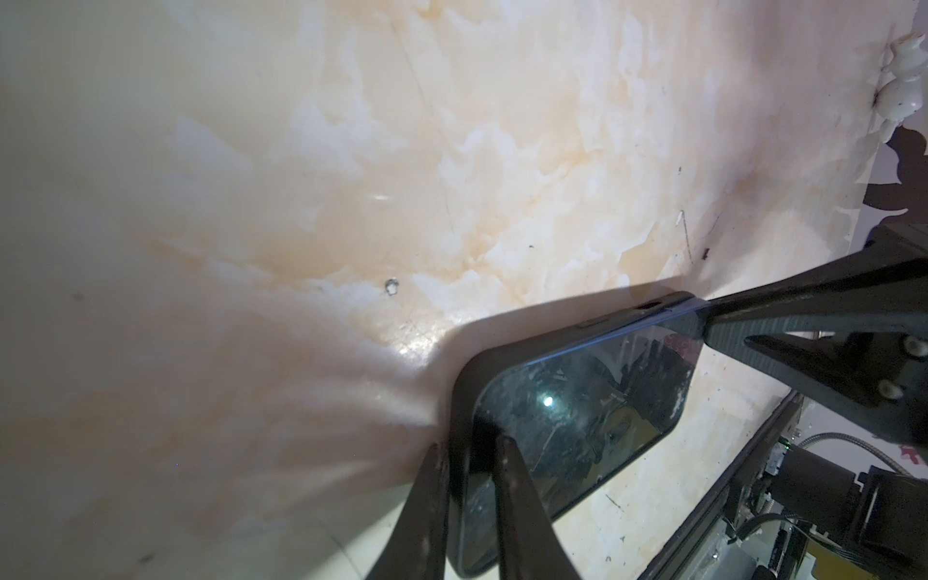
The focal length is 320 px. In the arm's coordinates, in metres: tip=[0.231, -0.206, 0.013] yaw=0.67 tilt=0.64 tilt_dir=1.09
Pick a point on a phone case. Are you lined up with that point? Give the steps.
Phone case: at (463, 386)
Going straight down, the gripper lands at: (466, 464)
Gap right in the image ≈ 0.001 m
Gap up in the image ≈ 0.021 m
Image right, in the arm's axes = (cos(yaw), sin(yaw)) = (cos(0.67), sin(0.67)) = (0.784, 0.621)
Image up, in the arm's axes = (-sin(yaw), cos(yaw)) = (-0.621, 0.784)
Move = gap right × image right + gap up × image up = 0.001 × (0.784, 0.621) + 0.021 × (-0.621, 0.784) = (-0.012, 0.017) m
Target = tip + move = (0.231, -0.206) + (-0.012, 0.017) = (0.219, -0.189) m
Distance to move = √((-0.012)² + 0.017²) = 0.021 m
Lined up (within 0.02 m)? 0.021 ≥ 0.02, so no
